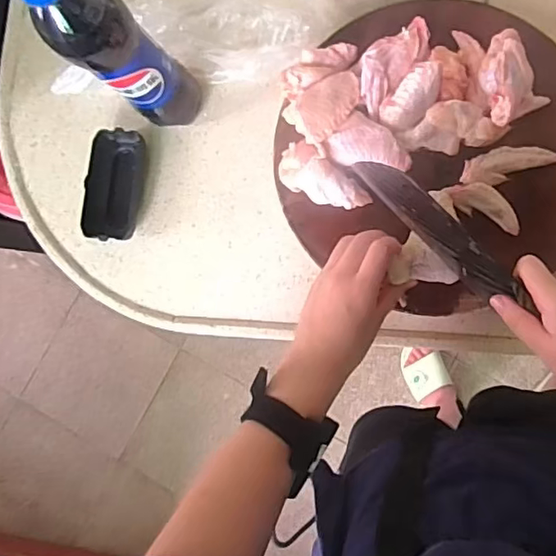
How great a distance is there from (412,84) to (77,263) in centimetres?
38.3

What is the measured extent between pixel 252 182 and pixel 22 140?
0.851 ft

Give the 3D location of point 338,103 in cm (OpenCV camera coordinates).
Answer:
(5.7, -16.0, 48.3)

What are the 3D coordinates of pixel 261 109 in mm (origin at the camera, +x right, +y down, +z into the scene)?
(-13, -180, 573)

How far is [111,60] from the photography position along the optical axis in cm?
45.5

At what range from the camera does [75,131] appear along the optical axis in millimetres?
611

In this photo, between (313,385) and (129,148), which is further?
(129,148)

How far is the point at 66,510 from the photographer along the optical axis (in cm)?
148.5

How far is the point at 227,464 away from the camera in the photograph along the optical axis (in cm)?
40.9

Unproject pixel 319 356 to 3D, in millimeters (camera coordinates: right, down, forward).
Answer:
(36, 59, 437)

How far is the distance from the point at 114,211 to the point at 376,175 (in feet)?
0.96

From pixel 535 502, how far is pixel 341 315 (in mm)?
193

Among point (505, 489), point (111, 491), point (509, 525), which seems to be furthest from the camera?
point (111, 491)

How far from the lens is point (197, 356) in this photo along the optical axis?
1.44m

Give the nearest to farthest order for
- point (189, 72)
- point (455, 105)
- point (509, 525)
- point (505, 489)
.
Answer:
point (509, 525)
point (505, 489)
point (455, 105)
point (189, 72)

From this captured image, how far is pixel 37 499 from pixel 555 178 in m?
1.48

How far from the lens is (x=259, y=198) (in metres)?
0.57

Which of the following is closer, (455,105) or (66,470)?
(455,105)

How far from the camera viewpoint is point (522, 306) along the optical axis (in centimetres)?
38.1

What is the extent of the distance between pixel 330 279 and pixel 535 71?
28.3 centimetres

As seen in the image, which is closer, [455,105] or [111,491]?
[455,105]

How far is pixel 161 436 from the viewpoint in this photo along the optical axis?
145.1 cm

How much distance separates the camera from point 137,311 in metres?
0.59
